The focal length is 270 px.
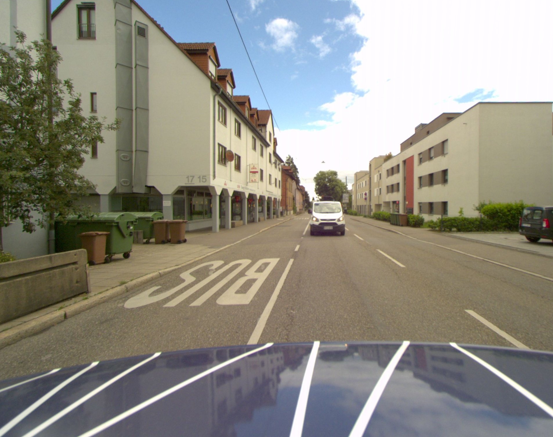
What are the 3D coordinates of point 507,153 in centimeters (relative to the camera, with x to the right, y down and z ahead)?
(1709, -477, 1698)

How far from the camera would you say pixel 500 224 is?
46.4ft

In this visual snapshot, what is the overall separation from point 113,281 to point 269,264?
382 centimetres

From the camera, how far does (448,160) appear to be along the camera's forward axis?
871 inches

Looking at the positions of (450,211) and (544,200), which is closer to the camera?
(544,200)

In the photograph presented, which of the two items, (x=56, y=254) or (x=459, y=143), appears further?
(x=459, y=143)

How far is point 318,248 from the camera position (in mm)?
10801

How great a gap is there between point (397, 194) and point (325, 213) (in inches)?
1078

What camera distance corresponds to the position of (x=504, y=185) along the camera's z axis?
17132 millimetres

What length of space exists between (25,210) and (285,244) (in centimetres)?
829

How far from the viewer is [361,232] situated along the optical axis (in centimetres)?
1720

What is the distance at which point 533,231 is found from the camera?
9.47 metres

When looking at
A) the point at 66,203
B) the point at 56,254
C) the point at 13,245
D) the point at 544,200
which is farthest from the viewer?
the point at 544,200

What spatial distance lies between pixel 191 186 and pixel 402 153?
30.2 metres

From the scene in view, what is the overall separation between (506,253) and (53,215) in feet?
44.8

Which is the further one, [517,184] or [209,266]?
[517,184]

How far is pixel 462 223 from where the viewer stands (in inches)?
574

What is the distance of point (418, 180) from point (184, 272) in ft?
97.4

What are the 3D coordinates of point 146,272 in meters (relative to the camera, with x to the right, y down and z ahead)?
(-3.37, 1.42, 7.80)

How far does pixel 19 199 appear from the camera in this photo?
6.61m

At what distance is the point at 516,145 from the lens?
1684 centimetres

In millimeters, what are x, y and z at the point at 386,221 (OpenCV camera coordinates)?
(12142, 362, 27226)

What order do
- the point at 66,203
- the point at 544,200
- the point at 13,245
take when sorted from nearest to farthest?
the point at 66,203
the point at 13,245
the point at 544,200
